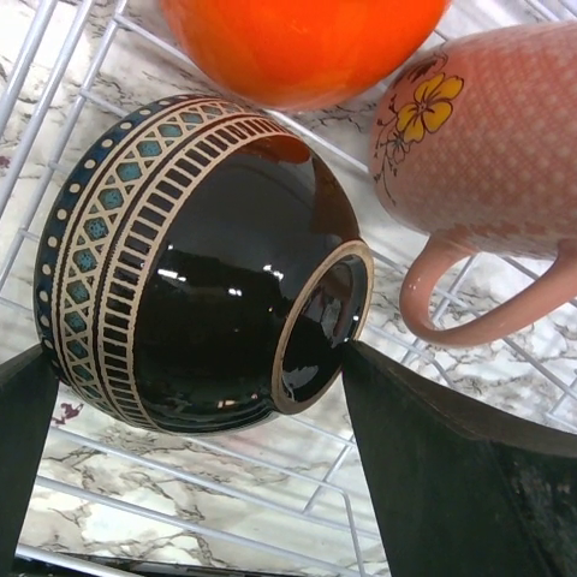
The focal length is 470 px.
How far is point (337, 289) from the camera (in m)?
0.126
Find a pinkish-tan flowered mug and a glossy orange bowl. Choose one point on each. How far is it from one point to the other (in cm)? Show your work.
Pinkish-tan flowered mug: at (505, 132), depth ≈ 12.8 cm
Glossy orange bowl: at (301, 42), depth ≈ 14.3 cm
Gap in the image plane ≈ 6.2 cm
Depth gap = 14.3 − 12.8 = 1.5 cm
Total distance = √(gap in the image plane² + depth gap²) = √(6.2² + 1.5²) = 6.4 cm
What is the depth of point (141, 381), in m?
0.114
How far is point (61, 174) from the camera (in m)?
0.207
